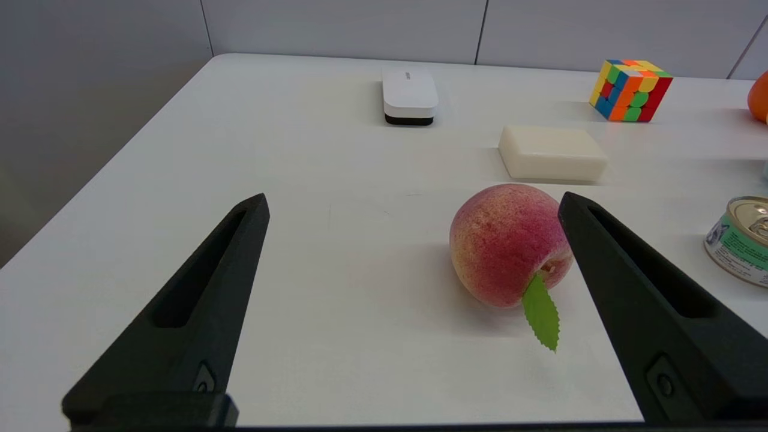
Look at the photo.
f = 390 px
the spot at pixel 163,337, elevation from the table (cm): 13.7
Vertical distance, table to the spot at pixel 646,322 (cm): 13.4
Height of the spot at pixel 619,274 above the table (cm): 13.5
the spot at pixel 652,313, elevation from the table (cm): 13.8
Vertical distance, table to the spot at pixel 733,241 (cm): 2.3
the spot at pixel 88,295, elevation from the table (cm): 0.0
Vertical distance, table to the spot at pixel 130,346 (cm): 13.7
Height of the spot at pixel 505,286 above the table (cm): 3.6
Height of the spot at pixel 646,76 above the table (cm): 5.5
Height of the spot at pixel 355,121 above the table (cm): 0.0
